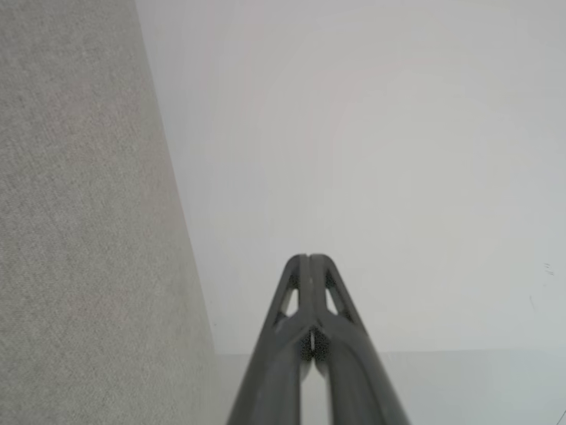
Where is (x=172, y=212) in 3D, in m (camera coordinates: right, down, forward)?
(-0.114, -0.001, 0.407)

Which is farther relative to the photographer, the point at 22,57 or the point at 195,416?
the point at 195,416

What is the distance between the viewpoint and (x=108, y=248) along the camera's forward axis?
27.6cm

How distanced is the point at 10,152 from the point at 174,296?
0.769 ft

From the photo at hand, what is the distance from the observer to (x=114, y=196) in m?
0.284

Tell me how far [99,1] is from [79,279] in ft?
0.647

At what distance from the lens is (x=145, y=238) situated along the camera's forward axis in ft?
1.094

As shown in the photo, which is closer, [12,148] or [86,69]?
[12,148]

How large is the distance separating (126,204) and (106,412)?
14.7 centimetres

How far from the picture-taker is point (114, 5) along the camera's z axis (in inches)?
11.76

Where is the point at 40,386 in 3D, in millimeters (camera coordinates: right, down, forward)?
(-128, 92, 208)

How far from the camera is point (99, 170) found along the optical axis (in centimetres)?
26.8

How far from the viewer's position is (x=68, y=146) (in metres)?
0.236

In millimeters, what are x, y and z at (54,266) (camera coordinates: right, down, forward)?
(-127, 30, 221)

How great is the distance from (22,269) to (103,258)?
0.227 ft

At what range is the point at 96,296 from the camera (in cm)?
26.0

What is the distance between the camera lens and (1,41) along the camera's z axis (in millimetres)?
188

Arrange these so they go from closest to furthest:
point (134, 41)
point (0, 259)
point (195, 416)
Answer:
1. point (0, 259)
2. point (134, 41)
3. point (195, 416)

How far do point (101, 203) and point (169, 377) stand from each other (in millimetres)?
197

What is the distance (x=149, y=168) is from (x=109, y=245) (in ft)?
0.318

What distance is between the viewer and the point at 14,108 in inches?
7.70

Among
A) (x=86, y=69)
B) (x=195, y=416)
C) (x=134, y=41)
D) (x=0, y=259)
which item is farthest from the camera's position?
(x=195, y=416)

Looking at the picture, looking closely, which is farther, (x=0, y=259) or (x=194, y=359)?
(x=194, y=359)
